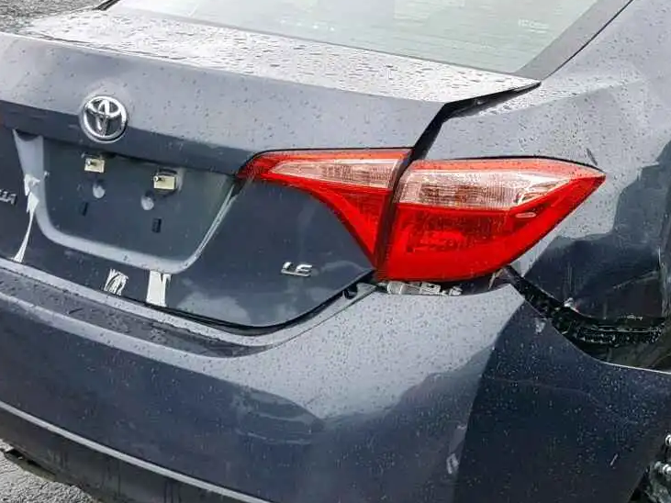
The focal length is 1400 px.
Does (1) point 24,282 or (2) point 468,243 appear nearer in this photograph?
(2) point 468,243

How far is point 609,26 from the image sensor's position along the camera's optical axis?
3.09m

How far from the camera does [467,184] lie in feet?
8.63

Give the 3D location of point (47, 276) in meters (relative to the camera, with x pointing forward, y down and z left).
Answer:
(3.08, 0.05, 0.61)

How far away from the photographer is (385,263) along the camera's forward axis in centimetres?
264

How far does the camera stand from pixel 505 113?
2.74m

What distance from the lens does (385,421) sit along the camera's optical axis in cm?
260

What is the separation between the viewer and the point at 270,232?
2740mm

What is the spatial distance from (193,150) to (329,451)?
2.15 ft

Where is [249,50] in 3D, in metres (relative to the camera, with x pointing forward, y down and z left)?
(3.06, -0.43, 0.18)

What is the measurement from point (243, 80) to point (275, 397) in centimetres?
64

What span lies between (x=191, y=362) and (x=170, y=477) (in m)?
0.24

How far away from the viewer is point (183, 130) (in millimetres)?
2817

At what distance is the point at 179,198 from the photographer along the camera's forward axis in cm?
286

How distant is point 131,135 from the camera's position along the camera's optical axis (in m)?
2.89

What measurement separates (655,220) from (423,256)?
0.55 meters

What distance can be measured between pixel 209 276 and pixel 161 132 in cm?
30

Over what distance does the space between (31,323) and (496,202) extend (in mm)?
1036

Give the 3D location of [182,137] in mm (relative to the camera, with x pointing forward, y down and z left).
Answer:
(2817, -226, 301)

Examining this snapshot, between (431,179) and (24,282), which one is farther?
(24,282)
